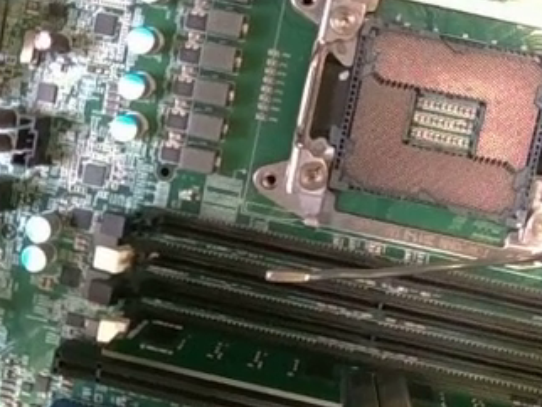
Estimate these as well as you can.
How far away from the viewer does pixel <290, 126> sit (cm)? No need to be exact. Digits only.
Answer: 20
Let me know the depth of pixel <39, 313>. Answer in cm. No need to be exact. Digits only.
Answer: 22
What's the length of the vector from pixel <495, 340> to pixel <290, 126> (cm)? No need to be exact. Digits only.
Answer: 9
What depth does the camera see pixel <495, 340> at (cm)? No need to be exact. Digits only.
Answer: 20
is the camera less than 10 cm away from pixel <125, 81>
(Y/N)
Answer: N
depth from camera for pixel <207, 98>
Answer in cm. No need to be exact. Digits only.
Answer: 20
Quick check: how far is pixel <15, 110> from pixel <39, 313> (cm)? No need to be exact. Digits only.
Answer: 7
